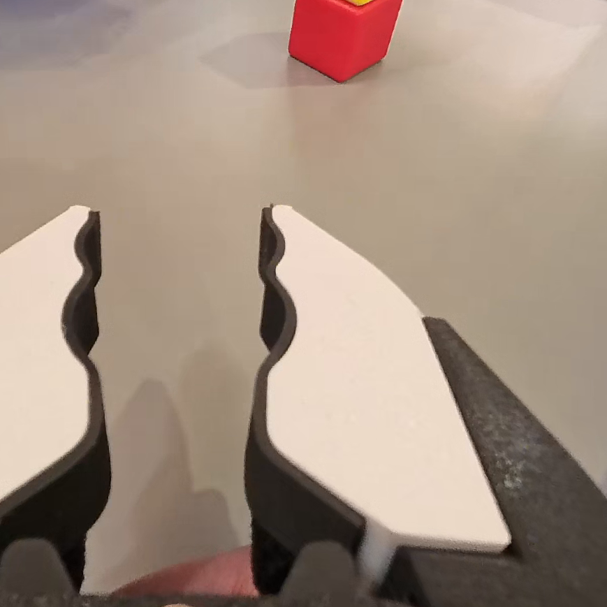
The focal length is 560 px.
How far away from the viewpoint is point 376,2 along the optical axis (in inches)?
11.32

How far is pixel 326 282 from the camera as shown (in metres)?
0.103

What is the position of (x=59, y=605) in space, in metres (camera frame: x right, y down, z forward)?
(-0.023, 0.028, 0.051)

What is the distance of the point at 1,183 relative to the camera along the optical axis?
0.230 m

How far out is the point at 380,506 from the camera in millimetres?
70

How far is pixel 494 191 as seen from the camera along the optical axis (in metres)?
0.277

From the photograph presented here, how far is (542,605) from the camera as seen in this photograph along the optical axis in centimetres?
6.5

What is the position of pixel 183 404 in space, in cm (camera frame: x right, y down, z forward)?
(-4.2, 3.3, 18.9)

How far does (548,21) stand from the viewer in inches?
15.04

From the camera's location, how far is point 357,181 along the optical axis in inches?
10.53

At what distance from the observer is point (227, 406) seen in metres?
0.192
